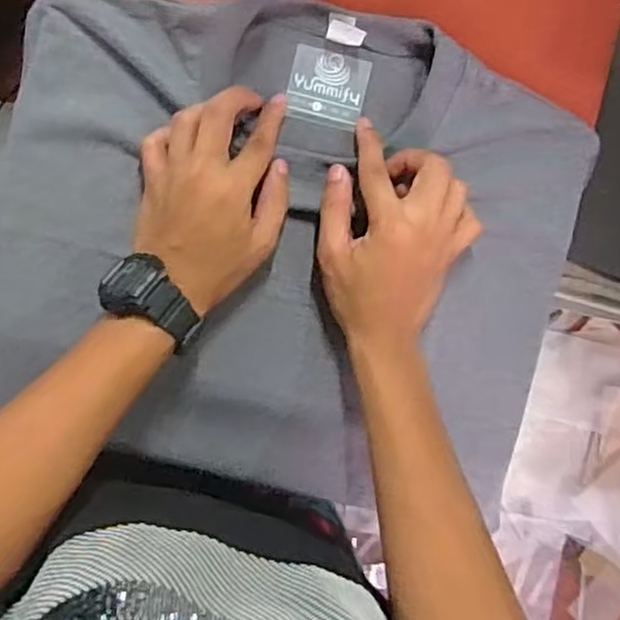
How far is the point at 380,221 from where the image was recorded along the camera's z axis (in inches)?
17.38

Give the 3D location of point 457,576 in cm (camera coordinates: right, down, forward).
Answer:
(7.9, 14.1, 40.7)

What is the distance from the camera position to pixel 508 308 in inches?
20.28

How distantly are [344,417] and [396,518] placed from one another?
0.095 m

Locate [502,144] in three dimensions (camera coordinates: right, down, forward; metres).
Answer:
(0.138, -0.120, 0.490)

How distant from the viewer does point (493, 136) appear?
1.602 feet

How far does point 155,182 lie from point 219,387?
0.495 ft

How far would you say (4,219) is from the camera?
453 mm

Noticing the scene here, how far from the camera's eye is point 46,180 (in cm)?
45.1

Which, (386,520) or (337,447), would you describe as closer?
(386,520)

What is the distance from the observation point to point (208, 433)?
50.1 cm

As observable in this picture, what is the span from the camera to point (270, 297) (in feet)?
1.598

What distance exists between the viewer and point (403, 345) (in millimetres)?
453

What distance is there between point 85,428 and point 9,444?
1.64 inches

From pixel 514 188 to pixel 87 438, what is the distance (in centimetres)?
33.2

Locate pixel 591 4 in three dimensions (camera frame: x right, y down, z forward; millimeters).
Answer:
(207, -225, 490)

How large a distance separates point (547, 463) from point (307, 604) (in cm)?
126.7

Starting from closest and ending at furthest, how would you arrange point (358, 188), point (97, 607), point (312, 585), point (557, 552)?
1. point (97, 607)
2. point (312, 585)
3. point (358, 188)
4. point (557, 552)

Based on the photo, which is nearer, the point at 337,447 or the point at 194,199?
the point at 194,199

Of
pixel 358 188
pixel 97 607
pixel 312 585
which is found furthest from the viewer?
pixel 358 188

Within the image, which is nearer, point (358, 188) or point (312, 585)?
point (312, 585)

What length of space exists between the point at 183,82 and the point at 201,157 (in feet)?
0.240

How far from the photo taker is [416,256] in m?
0.448
